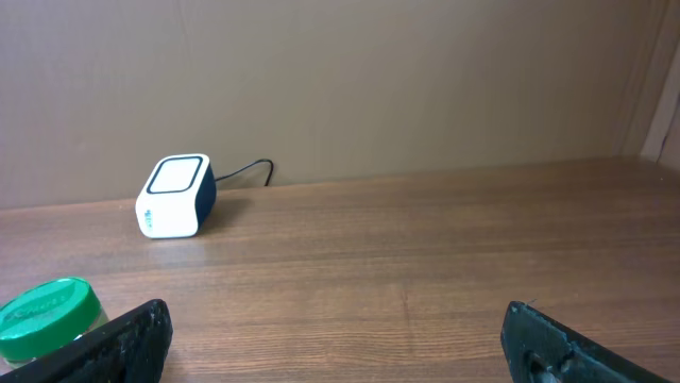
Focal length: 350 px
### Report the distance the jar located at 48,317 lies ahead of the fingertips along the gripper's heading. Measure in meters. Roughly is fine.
Roughly 0.12 meters.

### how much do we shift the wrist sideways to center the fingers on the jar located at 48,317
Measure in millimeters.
Maybe 212 millimeters left.

